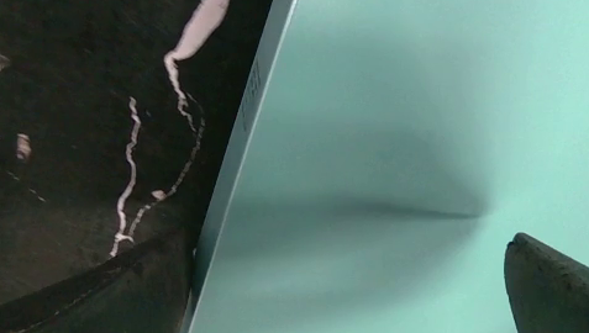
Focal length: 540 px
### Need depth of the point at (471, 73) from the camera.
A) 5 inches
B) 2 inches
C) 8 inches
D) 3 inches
A)

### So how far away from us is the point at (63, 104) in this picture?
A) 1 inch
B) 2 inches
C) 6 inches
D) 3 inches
C)

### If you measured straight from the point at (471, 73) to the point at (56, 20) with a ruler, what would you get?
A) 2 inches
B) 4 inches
B)

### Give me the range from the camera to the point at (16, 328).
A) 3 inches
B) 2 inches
A)

